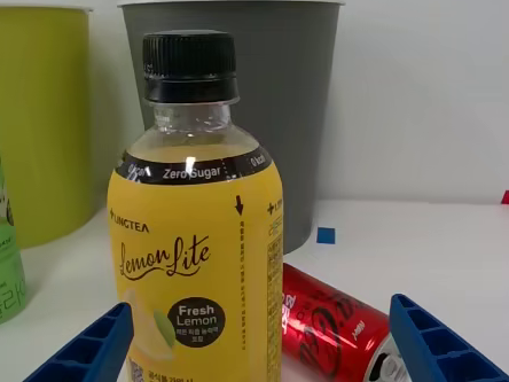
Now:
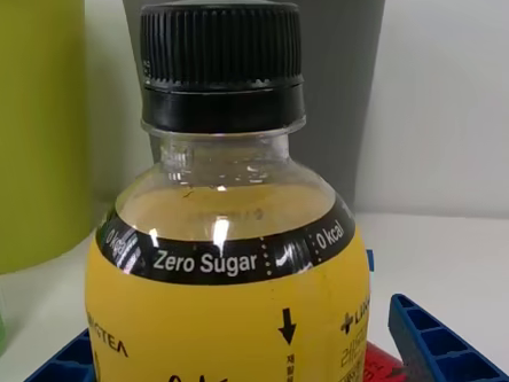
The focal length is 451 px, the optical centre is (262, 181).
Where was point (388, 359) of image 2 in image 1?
[328, 288]
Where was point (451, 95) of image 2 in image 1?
[401, 98]
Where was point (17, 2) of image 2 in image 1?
[38, 20]
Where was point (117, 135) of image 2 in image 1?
[114, 134]
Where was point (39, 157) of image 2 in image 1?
[51, 149]
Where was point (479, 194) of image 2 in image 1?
[428, 183]
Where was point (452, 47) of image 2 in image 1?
[400, 58]
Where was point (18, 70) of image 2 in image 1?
[37, 76]
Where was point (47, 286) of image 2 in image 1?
[58, 258]
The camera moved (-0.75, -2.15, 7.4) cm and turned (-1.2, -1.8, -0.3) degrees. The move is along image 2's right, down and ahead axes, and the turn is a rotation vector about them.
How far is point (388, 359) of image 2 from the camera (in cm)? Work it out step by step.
Match in image 1: (328, 288)
Lens distortion: small
With the camera's turn undone = (328, 288) rotated by (1.2, 1.8, 0.3) degrees = (342, 279)
Disparity in y = 279 - 359 = -80 px
Pixels from centre = 279 - 181 = 98 px
Depth = (focal length * move down - pixels from centre * move ahead) / disparity = (451 * (-2.15) - 98 * 7.4) / (-80) = (-969.65 - 725.2) / (-80) = -1694.85 / (-80) = 21.2 cm
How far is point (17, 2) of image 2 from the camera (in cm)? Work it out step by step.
Match in image 1: (38, 20)
Lens distortion: small
With the camera's turn undone = (38, 20) rotated by (1.2, 1.8, 0.3) degrees = (55, 11)
Disparity in x = 55 - 17 = 38 px
Pixels from centre = 55 - 262 = -207 px
Depth = (focal length * move right - pixels from centre * move ahead) / disparity = (451 * (-0.75) - (-207) * 7.4) / 38 = (-338.25 - (-1531.8)) / 38 = 1193.55 / 38 = 31.4 cm
